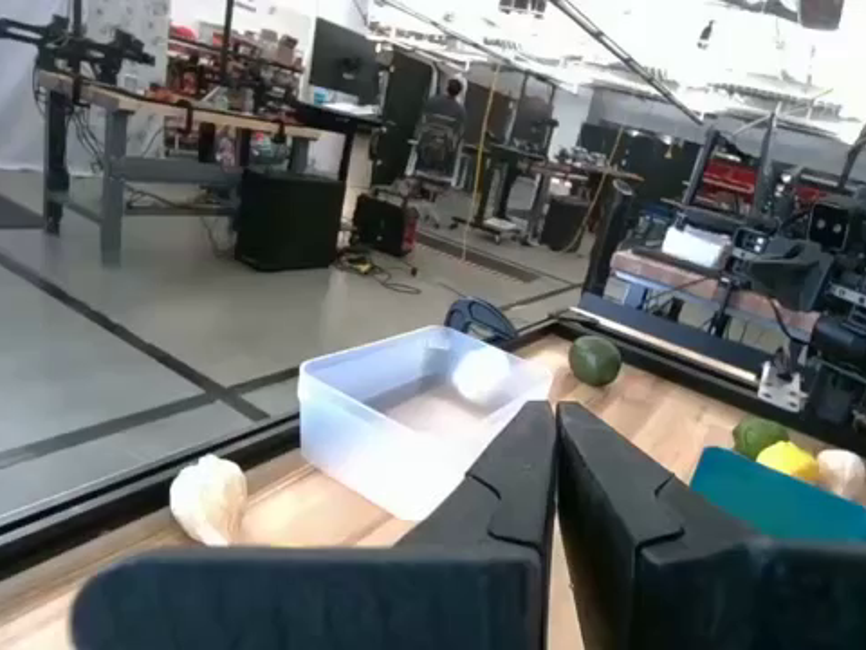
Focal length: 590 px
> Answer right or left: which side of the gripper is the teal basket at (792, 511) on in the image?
right
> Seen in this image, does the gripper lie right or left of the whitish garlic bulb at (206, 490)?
right
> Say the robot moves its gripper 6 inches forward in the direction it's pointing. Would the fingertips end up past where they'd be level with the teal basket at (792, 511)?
no
